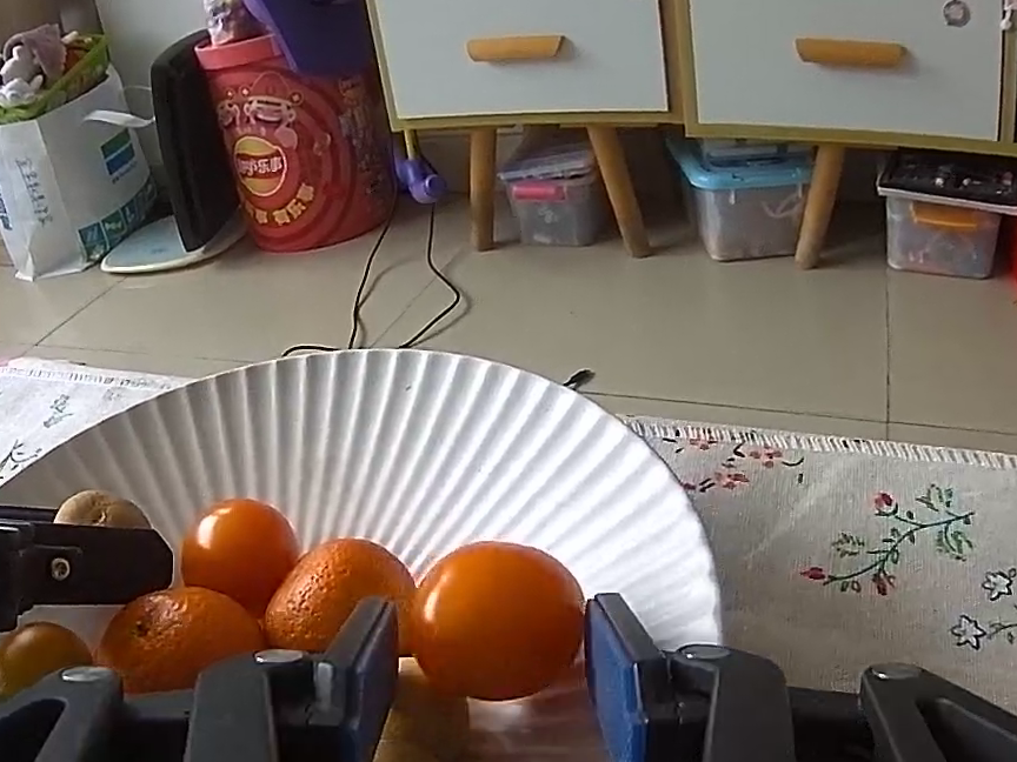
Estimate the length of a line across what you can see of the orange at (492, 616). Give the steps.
Real span: about 2.7 cm
Endpoints: (488, 702), (496, 541)
Apparent span = sqrt((496 - 488)^2 + (702 - 541)^2) = 161 px
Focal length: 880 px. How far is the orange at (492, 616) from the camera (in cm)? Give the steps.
Depth = focal length * real span / apparent span = 880 * 2.7 / 161 = 14.8 cm
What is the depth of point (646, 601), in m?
0.17
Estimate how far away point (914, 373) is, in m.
0.84
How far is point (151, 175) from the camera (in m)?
1.55
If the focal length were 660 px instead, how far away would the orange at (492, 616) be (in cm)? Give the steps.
Depth = focal length * real span / apparent span = 660 * 2.7 / 161 = 11.1 cm
